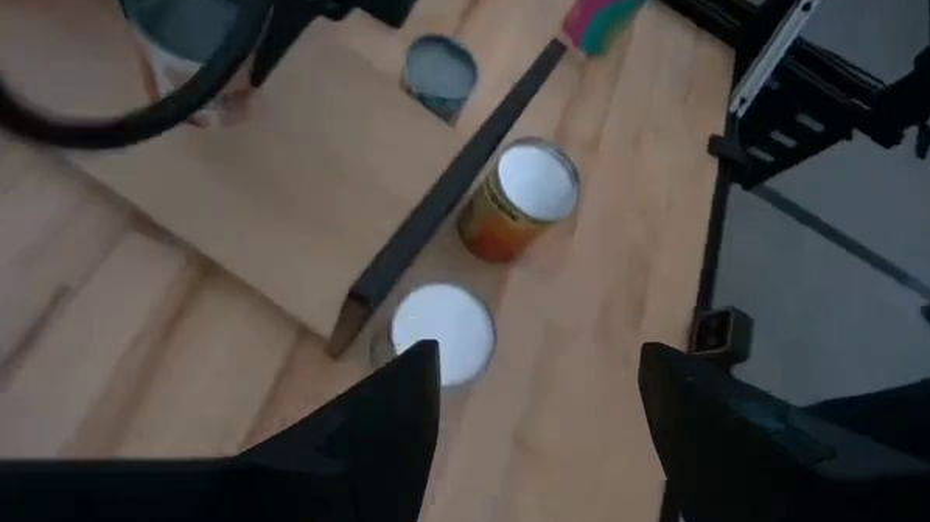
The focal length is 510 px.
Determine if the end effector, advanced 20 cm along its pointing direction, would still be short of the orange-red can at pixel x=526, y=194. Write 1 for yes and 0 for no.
1

